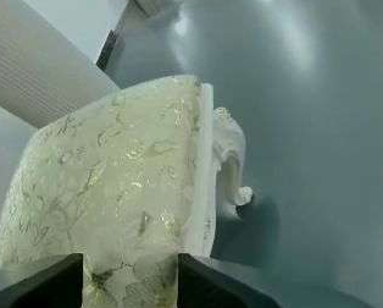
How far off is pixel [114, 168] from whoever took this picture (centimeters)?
12.4 cm or so.
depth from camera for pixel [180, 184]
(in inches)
Estimated at 4.4 in.
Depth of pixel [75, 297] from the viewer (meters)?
0.072 m.
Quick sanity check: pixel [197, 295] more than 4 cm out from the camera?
Yes
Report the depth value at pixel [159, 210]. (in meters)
Depth: 0.104 m.
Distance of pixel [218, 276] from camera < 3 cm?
No
